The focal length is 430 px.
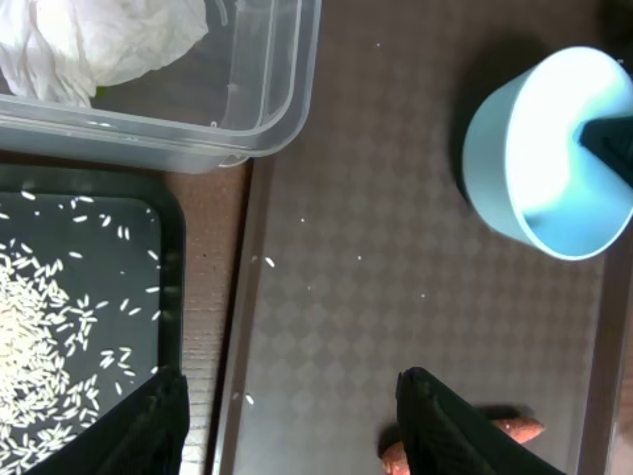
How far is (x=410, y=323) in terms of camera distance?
0.283 m

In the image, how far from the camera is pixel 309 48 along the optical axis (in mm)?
142

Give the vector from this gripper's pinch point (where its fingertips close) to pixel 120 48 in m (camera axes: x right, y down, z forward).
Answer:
(-0.070, -0.108, 0.068)

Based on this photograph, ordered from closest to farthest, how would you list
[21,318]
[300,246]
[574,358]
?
[21,318] < [300,246] < [574,358]

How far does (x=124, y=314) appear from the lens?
21.9 cm

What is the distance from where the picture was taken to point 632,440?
14.40 inches

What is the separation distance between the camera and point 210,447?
240 millimetres

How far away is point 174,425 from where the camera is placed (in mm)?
83

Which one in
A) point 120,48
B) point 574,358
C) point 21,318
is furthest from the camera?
point 574,358

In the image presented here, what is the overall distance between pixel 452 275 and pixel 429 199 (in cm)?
5.4

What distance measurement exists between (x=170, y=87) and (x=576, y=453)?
0.390 meters

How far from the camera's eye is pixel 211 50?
0.231 meters

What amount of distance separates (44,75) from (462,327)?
276 millimetres

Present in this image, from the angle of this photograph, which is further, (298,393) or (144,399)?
(298,393)

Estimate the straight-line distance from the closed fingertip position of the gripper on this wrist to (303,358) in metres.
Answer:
0.166

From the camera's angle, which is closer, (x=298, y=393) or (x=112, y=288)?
(x=112, y=288)

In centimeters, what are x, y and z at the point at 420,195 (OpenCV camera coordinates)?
(6.7, -2.7, 28.2)

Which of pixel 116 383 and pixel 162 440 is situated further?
pixel 116 383

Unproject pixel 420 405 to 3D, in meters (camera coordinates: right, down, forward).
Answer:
(0.020, 0.032, 0.083)

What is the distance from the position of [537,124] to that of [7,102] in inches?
11.53

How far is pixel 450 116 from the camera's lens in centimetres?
28.9

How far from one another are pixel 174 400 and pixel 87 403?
6.63 inches

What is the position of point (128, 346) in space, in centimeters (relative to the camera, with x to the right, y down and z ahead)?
(-10.0, 5.8, 22.1)

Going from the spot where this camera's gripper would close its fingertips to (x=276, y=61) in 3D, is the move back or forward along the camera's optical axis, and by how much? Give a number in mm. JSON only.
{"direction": "forward", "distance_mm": 54}

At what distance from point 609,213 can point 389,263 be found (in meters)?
0.145

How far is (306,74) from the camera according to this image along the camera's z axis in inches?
5.55

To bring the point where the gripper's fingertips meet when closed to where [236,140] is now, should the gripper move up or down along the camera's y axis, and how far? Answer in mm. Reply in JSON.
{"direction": "up", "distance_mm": 64}
